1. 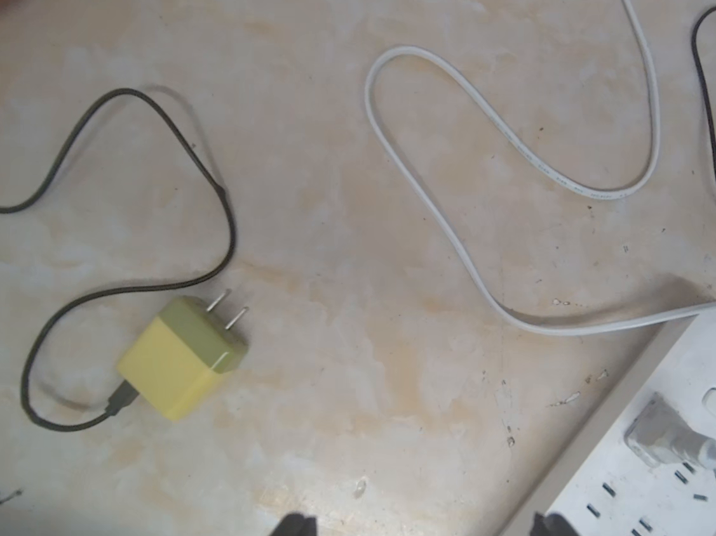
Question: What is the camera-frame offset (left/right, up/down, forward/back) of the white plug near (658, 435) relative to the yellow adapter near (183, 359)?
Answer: right 0.222 metres, then down 0.033 metres, then back 0.002 metres

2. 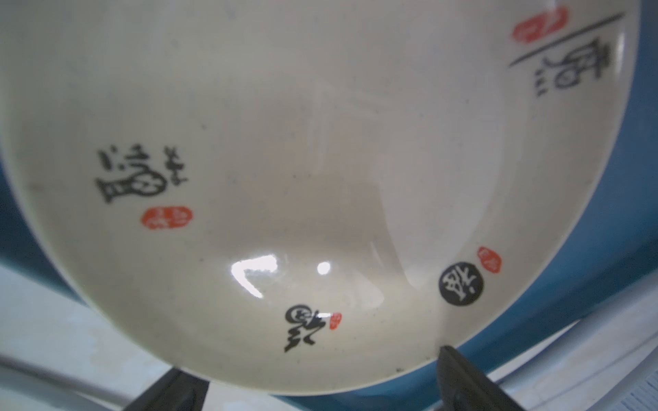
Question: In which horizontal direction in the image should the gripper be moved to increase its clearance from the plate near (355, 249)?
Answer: left

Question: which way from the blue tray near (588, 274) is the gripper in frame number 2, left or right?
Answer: left

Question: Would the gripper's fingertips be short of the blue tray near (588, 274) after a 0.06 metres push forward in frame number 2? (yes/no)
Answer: no

